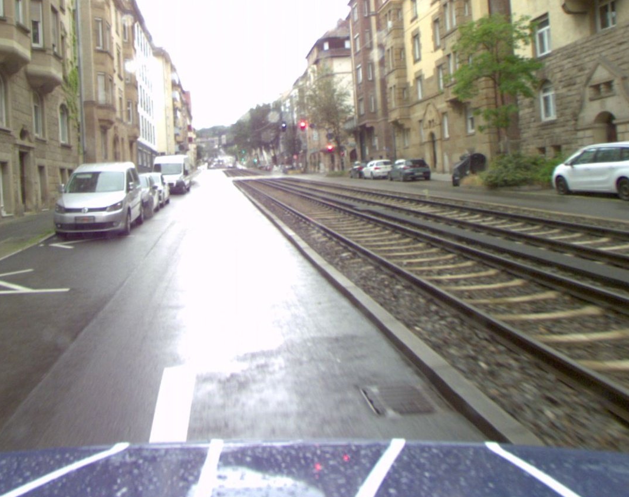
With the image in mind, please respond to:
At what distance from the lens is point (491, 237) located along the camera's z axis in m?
11.4

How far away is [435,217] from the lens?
14.1 m

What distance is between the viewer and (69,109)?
2276 cm

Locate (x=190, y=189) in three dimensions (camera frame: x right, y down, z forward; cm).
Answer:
(-862, -400, 3542)

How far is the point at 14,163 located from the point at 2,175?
24.7 inches

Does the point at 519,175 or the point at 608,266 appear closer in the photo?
the point at 608,266

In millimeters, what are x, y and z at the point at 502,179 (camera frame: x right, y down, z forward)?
(7235, -2901, 23124)

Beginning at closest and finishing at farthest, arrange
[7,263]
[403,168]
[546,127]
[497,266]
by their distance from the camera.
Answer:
[497,266]
[7,263]
[546,127]
[403,168]

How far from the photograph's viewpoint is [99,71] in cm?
2894

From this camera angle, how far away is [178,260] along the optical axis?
9762 mm

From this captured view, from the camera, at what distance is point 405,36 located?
44600 millimetres

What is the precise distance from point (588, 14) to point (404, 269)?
2121 cm

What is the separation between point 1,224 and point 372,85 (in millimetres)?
44393

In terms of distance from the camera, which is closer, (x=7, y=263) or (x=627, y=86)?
(x=7, y=263)

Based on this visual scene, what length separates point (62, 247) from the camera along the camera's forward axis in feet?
37.7

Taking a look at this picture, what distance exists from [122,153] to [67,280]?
30.5 m

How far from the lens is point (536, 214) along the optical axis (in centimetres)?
1394

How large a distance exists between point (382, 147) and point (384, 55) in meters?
8.78

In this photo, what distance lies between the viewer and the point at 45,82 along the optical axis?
59.3 ft

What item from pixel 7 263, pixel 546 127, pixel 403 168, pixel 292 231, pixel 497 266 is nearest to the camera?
pixel 497 266

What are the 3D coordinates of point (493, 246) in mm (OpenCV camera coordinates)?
(2867, -95, 9799)

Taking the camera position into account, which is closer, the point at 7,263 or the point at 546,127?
the point at 7,263

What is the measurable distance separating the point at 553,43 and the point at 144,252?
23774mm
